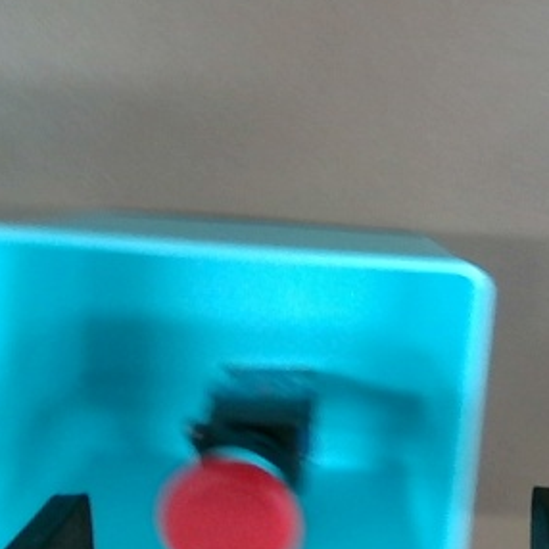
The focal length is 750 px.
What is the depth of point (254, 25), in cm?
25.6
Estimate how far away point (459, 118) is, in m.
0.262
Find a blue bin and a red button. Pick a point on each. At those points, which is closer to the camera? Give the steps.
Blue bin: pixel (98, 325), depth ≈ 27.7 cm
Red button: pixel (231, 517), depth ≈ 20.5 cm
Depths: 20.5 < 27.7
Answer: red button
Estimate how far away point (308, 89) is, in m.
0.260
